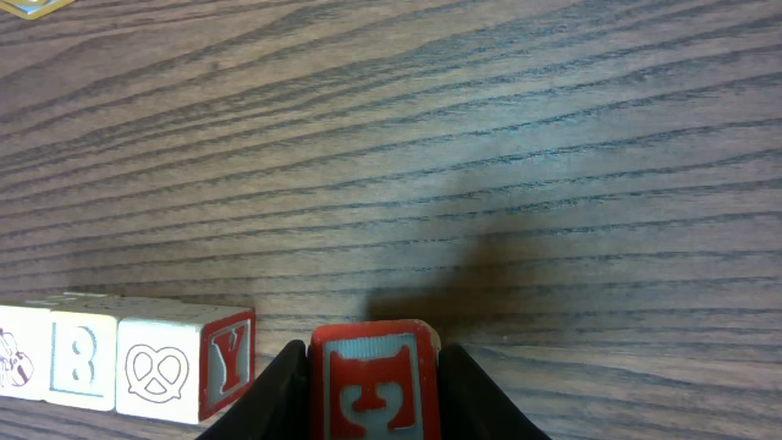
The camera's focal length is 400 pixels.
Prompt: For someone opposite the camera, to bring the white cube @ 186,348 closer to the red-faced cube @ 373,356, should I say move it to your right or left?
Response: Left.

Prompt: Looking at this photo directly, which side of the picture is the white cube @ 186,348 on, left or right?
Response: Left.

